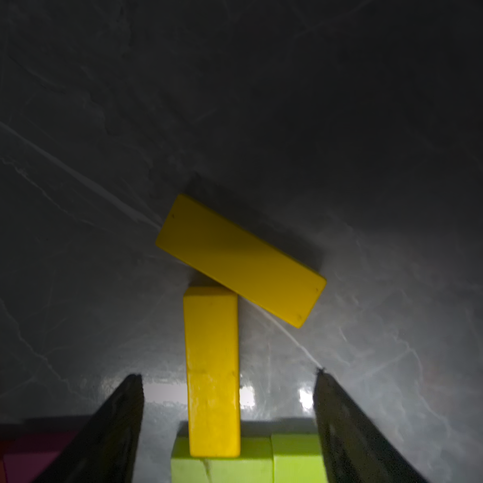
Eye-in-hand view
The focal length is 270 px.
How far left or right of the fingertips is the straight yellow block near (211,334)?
left: 0.004m
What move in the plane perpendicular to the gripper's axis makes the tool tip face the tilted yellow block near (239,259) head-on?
right: 0.011m, up: 0.012m
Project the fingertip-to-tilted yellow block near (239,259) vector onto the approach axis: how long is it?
0.064m
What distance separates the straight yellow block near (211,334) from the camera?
0.150m
